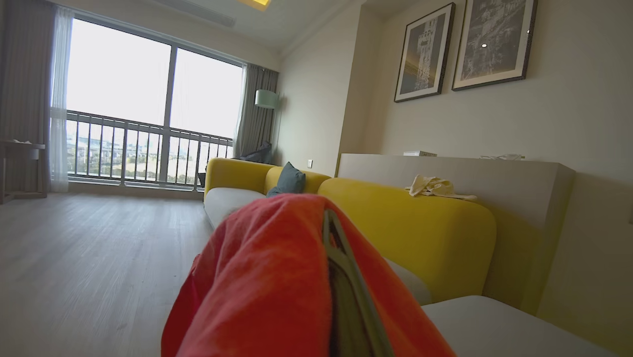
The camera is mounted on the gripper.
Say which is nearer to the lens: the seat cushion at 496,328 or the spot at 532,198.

seat cushion at 496,328

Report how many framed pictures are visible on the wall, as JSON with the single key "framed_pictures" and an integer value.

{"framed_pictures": 2}

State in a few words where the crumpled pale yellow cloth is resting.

on top of the sofa's backrest

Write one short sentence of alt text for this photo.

Bright red fabric fills the foreground of a living room with a yellow sofa and a large window.

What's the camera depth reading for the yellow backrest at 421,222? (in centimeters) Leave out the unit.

100.7

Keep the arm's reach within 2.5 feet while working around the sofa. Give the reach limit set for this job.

2.5 feet

